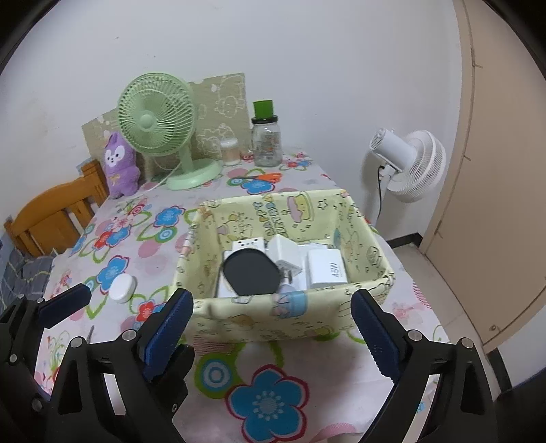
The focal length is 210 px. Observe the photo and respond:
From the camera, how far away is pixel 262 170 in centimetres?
55.5

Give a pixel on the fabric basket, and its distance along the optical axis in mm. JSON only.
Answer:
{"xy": [290, 320], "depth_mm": 163}

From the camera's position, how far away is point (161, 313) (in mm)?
84

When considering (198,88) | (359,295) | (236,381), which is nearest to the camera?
(359,295)

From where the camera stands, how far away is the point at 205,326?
0.178 meters

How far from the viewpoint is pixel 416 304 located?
0.732 feet

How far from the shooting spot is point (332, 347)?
0.205m

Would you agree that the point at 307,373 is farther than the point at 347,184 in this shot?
No

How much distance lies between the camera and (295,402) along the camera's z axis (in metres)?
0.161

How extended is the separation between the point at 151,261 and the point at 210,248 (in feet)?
0.498

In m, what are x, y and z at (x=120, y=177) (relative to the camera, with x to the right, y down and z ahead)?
(-0.460, -0.173, 0.506)

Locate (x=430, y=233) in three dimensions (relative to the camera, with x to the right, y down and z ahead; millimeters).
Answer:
(1018, 0, 1061)

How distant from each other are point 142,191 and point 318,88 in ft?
2.161

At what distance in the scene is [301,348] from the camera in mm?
208

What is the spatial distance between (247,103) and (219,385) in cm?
68.7

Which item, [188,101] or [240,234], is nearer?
[240,234]

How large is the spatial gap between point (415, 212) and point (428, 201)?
0.111m

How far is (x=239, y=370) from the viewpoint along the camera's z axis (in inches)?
7.57

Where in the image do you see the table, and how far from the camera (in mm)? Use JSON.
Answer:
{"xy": [218, 371], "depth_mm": 191}
